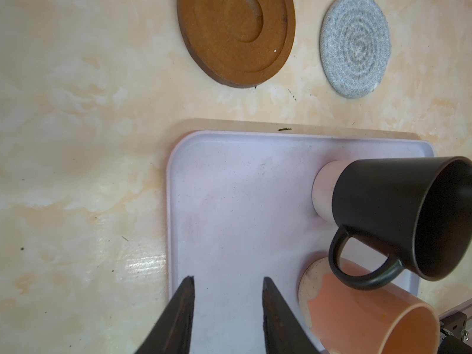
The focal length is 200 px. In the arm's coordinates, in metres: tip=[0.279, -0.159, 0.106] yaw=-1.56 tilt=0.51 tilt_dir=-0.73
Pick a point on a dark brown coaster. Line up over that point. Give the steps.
Dark brown coaster: at (238, 34)
Going straight down, the gripper lands at: (190, 223)
Offset right in the picture ≈ 0.046 m
Offset up in the picture ≈ 0.157 m
Picture right, in the arm's axes = (cos(yaw), sin(yaw)) = (cos(-1.56), sin(-1.56)) = (0.011, -1.000)
Picture up, in the arm's axes = (-sin(yaw), cos(yaw)) = (1.000, 0.011)
Move = offset right × picture right + offset up × picture up = 0.046 × (0.011, -1.000) + 0.157 × (1.000, 0.011) = (0.158, -0.044) m
New position = tip + move = (0.279, -0.159) + (0.158, -0.044) = (0.437, -0.203) m
Length of the move = √(0.158² + (-0.044)²) = 0.164 m
Lined up before moving (within 0.02 m)? 0.164 ≥ 0.02, so no
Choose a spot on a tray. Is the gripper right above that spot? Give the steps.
Tray: at (246, 227)
Going straight down, the gripper lands at: (190, 223)
Offset right in the picture ≈ 0.058 m
Offset up in the picture ≈ -0.013 m
Picture right, in the arm's axes = (cos(yaw), sin(yaw)) = (cos(-1.56), sin(-1.56)) = (0.011, -1.000)
Picture up, in the arm's axes = (-sin(yaw), cos(yaw)) = (1.000, 0.011)
Move = offset right × picture right + offset up × picture up = 0.058 × (0.011, -1.000) + (-0.013) × (1.000, 0.011) = (-0.012, -0.058) m
New position = tip + move = (0.279, -0.159) + (-0.012, -0.058) = (0.267, -0.217) m
Length of the move = √((-0.012)² + (-0.058)²) = 0.059 m
Lined up (within 0.02 m)? 0.059 ≥ 0.02, so no
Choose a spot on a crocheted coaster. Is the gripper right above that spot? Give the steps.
Crocheted coaster: at (354, 32)
Going straight down, the gripper lands at: (190, 223)
Offset right in the picture ≈ 0.187 m
Offset up in the picture ≈ 0.184 m
Picture right, in the arm's axes = (cos(yaw), sin(yaw)) = (cos(-1.56), sin(-1.56)) = (0.011, -1.000)
Picture up, in the arm's axes = (-sin(yaw), cos(yaw)) = (1.000, 0.011)
Move = offset right × picture right + offset up × picture up = 0.187 × (0.011, -1.000) + 0.184 × (1.000, 0.011) = (0.186, -0.185) m
New position = tip + move = (0.279, -0.159) + (0.186, -0.185) = (0.465, -0.344) m
Length of the move = √(0.186² + (-0.185)²) = 0.262 m
Lined up (within 0.02 m)? 0.262 ≥ 0.02, so no
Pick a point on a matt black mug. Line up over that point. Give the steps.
Matt black mug: at (406, 204)
Going straight down, the gripper lands at: (190, 223)
Offset right in the picture ≈ 0.134 m
Offset up in the picture ≈ 0.025 m
Picture right, in the arm's axes = (cos(yaw), sin(yaw)) = (cos(-1.56), sin(-1.56)) = (0.011, -1.000)
Picture up, in the arm's axes = (-sin(yaw), cos(yaw)) = (1.000, 0.011)
Move = offset right × picture right + offset up × picture up = 0.134 × (0.011, -1.000) + 0.025 × (1.000, 0.011) = (0.026, -0.134) m
New position = tip + move = (0.279, -0.159) + (0.026, -0.134) = (0.305, -0.293) m
Length of the move = √(0.026² + (-0.134)²) = 0.136 m
Lined up before moving (within 0.02 m)? 0.136 ≥ 0.02, so no
